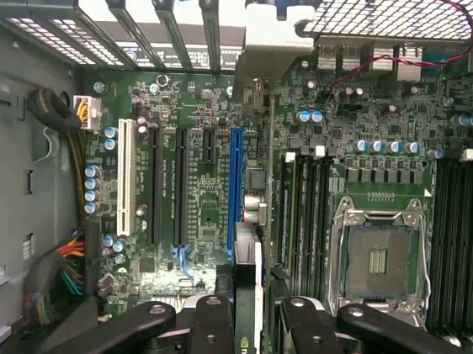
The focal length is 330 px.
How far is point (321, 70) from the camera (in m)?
0.25
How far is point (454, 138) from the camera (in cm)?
26.0
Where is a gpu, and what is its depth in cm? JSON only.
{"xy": [246, 303], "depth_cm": 12.4}
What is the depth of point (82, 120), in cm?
22.4
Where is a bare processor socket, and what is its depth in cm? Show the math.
Location: (378, 257)
Endpoints: (328, 255), (426, 258)
Apparent size = √((426 - 328)² + (258 - 255)²) = 98 px
True size ≈ 7.9 cm
Distance = focal length × true size / apparent size = 330 × 7.9 / 98 = 26.6 cm
